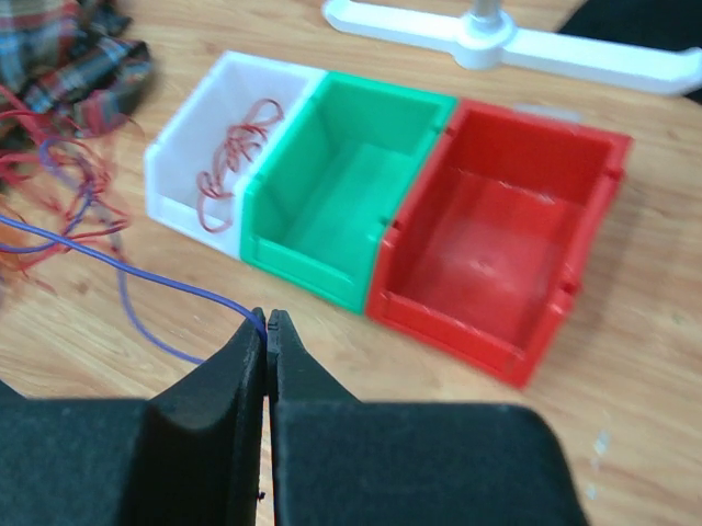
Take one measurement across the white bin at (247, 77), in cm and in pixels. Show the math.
Real span ≈ 18.6 cm
Edge pixels: (179, 232), (261, 57)
Apparent span = √((261 − 179)² + (232 − 57)²) = 193 px
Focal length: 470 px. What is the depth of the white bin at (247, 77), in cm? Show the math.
Depth = focal length × real span / apparent span = 470 × 18.6 / 193 = 45.3 cm
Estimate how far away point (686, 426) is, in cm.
29.4
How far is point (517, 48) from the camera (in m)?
0.45
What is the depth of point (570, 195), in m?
0.37
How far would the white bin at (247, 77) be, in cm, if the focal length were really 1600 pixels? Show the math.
Depth = focal length × real span / apparent span = 1600 × 18.6 / 193 = 154.2 cm
